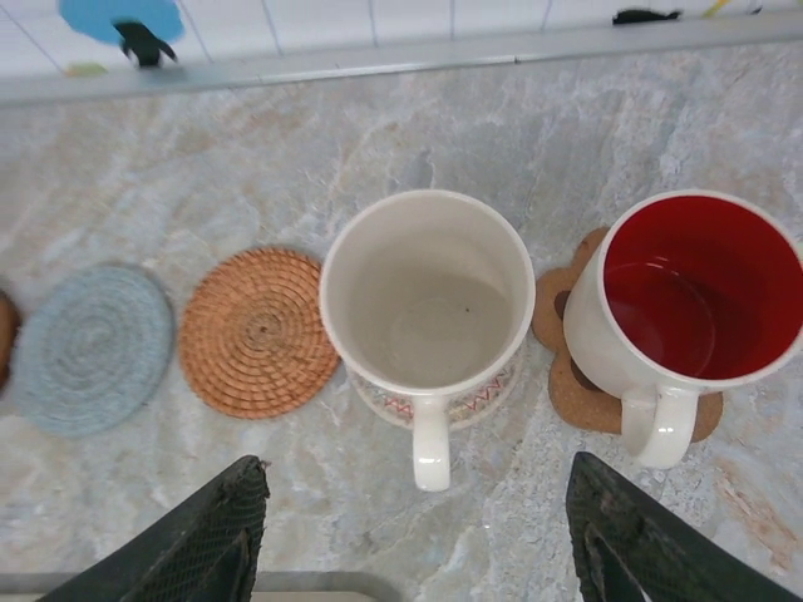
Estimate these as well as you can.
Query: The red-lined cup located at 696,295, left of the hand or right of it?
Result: Right, judging by the image.
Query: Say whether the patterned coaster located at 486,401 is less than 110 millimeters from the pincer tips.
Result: no
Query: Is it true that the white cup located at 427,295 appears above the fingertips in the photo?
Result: Yes.
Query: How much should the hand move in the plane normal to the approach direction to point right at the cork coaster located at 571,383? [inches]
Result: To line the gripper up with the cork coaster located at 571,383 in its own frame, it should move 3.4 inches right and 3.3 inches down.
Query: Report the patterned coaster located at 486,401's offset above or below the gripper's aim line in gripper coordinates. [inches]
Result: Move 3.7 inches down.
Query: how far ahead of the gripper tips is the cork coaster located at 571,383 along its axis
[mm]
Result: 153 millimeters.
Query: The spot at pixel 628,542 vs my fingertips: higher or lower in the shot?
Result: In the shot, the spot at pixel 628,542 appears lower than the fingertips.
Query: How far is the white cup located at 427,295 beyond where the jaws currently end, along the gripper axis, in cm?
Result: Looks like 19.2 centimeters.
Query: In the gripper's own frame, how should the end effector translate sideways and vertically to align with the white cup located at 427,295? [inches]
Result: Aligning the claw with the white cup located at 427,295 in the tool frame takes 0.3 inches right and 2.0 inches down.
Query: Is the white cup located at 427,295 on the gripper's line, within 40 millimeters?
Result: no
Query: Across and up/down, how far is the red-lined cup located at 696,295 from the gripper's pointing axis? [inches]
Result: It's 6.0 inches right and 1.5 inches down in the gripper's frame.
